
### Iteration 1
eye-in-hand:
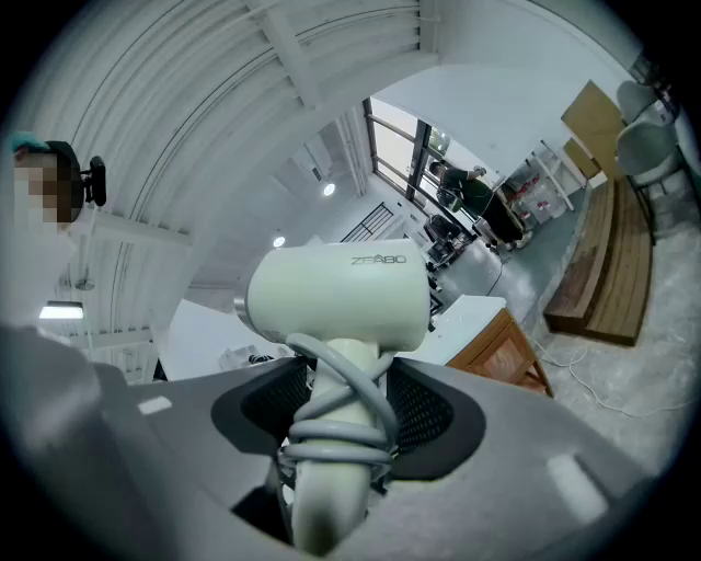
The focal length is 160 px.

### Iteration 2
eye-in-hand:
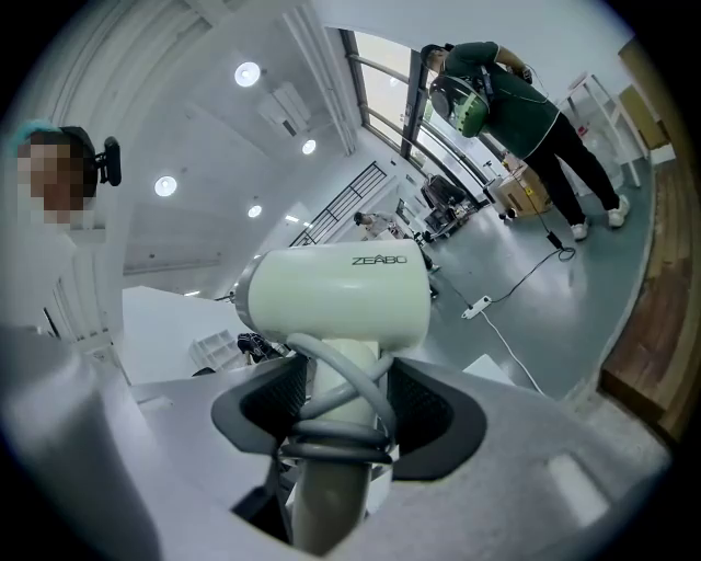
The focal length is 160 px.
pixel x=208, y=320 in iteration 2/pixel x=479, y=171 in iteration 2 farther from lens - pixel x=208, y=320 in iteration 2
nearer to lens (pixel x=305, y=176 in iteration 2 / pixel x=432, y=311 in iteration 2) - pixel x=432, y=311 in iteration 2
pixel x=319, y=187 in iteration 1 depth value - 590 cm
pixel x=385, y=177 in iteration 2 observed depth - 545 cm
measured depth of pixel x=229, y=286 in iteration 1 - 660 cm
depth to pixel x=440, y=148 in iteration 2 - 283 cm
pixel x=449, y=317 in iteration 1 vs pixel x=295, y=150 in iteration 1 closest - pixel x=449, y=317 in iteration 1
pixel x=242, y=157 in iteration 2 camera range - 356 cm
